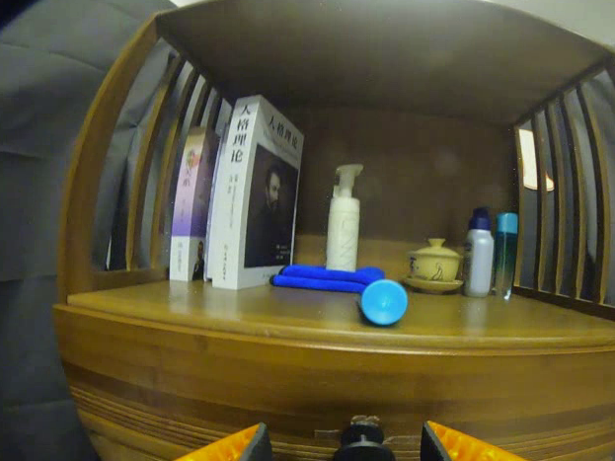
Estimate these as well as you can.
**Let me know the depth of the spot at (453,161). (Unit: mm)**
532 mm

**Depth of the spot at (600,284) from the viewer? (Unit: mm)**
247 mm

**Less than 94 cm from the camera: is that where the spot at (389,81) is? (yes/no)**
yes

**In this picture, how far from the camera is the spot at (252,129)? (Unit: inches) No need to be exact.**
14 in

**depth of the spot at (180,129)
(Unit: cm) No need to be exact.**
40 cm

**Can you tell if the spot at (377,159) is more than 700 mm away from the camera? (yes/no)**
no

